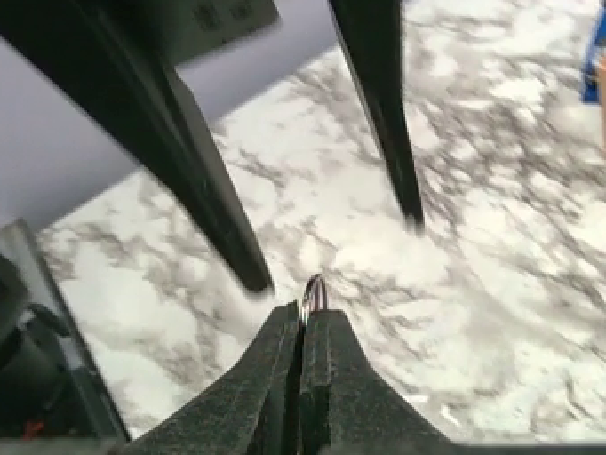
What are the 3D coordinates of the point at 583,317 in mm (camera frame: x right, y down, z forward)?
(184, 59, 447)

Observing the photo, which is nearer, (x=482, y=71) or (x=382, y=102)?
(x=382, y=102)

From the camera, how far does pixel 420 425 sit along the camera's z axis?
0.084 metres

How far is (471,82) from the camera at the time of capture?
0.690 metres

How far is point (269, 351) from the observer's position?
4.51 inches

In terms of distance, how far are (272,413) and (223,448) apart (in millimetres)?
14

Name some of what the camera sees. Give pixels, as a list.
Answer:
- keyring (315, 287)

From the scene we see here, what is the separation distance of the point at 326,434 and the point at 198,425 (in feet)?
0.051

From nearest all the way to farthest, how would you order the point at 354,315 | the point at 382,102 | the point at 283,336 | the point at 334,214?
the point at 283,336
the point at 382,102
the point at 354,315
the point at 334,214

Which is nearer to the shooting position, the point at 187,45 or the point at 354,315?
the point at 187,45

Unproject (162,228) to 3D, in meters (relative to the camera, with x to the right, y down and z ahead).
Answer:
(-0.136, 0.001, 0.690)

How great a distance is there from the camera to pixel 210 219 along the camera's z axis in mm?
183

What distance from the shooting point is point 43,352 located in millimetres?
559

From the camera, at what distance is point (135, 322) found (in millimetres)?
601

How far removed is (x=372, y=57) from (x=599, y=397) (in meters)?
0.318

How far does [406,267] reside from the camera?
537mm

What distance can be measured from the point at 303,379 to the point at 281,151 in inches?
24.26

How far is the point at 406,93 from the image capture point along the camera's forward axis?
0.718 m
